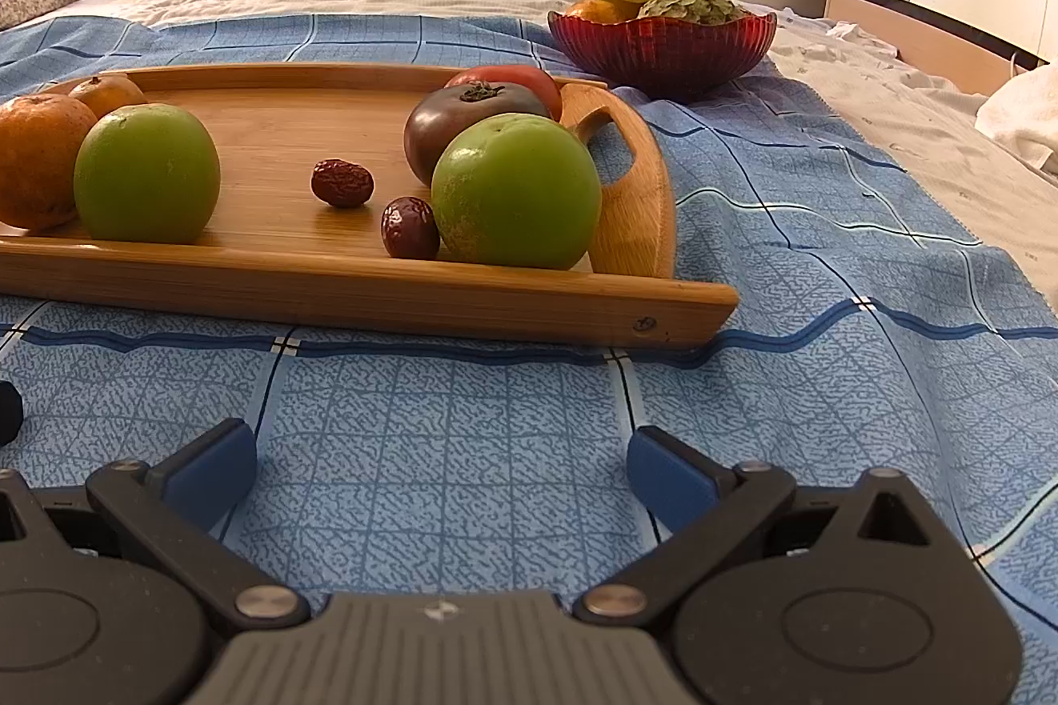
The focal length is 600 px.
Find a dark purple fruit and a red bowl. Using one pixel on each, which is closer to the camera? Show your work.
Dark purple fruit: pixel (448, 110), depth ≈ 24.4 cm
Red bowl: pixel (675, 60), depth ≈ 43.6 cm
Comparison: 24.4 < 43.6
Closer to the camera: dark purple fruit
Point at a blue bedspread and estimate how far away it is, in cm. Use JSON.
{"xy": [888, 338], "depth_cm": 17.3}
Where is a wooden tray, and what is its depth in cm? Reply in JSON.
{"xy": [274, 255], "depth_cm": 18.5}
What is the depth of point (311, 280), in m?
0.18
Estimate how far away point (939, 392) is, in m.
0.17
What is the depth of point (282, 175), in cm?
27.6
